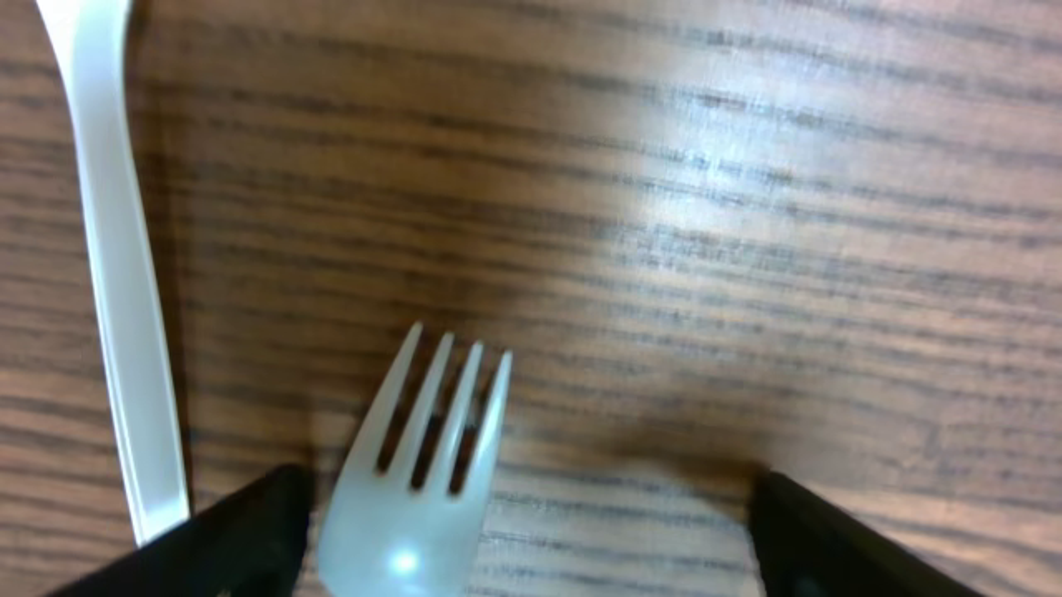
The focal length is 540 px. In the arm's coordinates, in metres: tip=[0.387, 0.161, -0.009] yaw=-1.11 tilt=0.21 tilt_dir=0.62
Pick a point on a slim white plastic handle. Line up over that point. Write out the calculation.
Slim white plastic handle: pixel (125, 300)
Going straight down, the gripper lands at: (528, 481)
Error right in the picture ~ -0.069 m
Error up in the picture ~ 0.033 m
Picture right, in the arm's axes = (cos(yaw), sin(yaw)) = (cos(-1.11), sin(-1.11)) = (0.445, -0.896)
Picture up, in the arm's axes = (-sin(yaw), cos(yaw)) = (0.896, 0.445)
Move = error right * picture right + error up * picture up = -0.069 * (0.445, -0.896) + 0.033 * (0.896, 0.445) = (-0.001, 0.077) m
Goal = tip + move = (0.387, 0.161) + (-0.001, 0.077) = (0.386, 0.238) m
Distance to move = sqrt((-0.001)**2 + 0.077**2) = 0.077 m
Already lined up (within 0.02 m)? 0.077 >= 0.02, so no
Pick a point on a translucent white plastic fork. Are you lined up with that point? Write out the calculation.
Translucent white plastic fork: pixel (407, 483)
Going straight down, the gripper lands at: (528, 481)
Error right in the picture ~ -0.021 m
Error up in the picture ~ 0.003 m
Picture right, in the arm's axes = (cos(yaw), sin(yaw)) = (cos(-1.11), sin(-1.11)) = (0.445, -0.896)
Picture up, in the arm's axes = (-sin(yaw), cos(yaw)) = (0.896, 0.445)
Move = error right * picture right + error up * picture up = -0.021 * (0.445, -0.896) + 0.003 * (0.896, 0.445) = (-0.007, 0.020) m
Goal = tip + move = (0.387, 0.161) + (-0.007, 0.020) = (0.380, 0.181) m
Distance to move = sqrt((-0.007)**2 + 0.020**2) = 0.021 m
Lined up (within 0.02 m)? 0.021 >= 0.02, so no
